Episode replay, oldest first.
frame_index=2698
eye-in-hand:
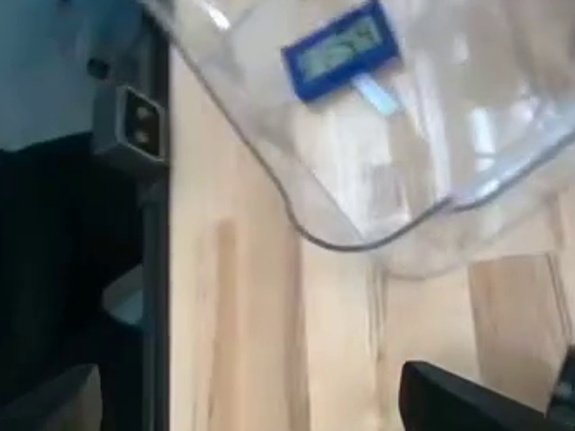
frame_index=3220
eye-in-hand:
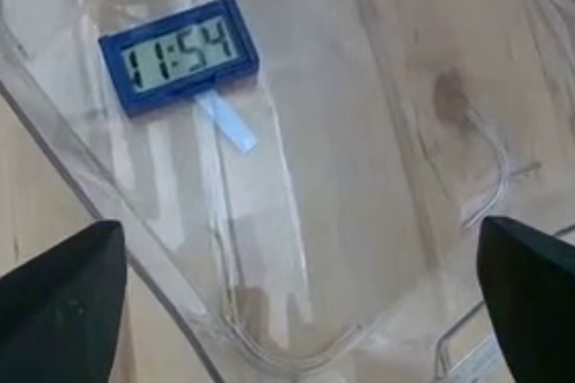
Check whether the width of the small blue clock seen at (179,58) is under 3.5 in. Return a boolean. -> True
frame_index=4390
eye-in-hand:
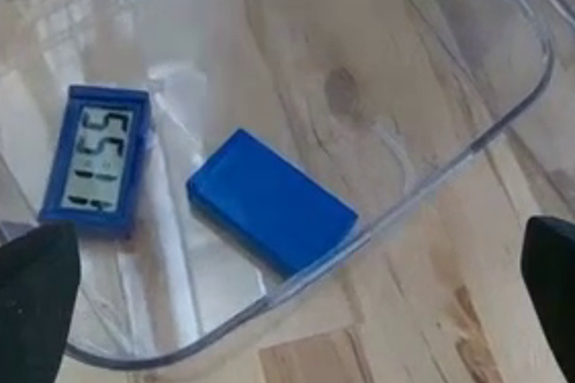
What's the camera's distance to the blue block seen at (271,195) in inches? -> 10.3 in.
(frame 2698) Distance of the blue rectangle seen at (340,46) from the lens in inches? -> 12.7 in.
